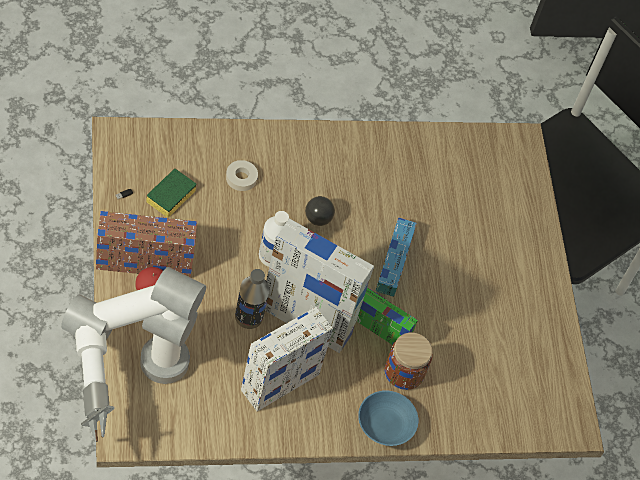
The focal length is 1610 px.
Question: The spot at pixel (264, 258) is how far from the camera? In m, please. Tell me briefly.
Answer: Close to 3.53 metres.

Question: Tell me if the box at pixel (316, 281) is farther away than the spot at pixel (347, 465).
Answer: No.

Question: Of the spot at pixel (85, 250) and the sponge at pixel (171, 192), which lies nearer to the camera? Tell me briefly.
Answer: The sponge at pixel (171, 192) is nearer the lens.

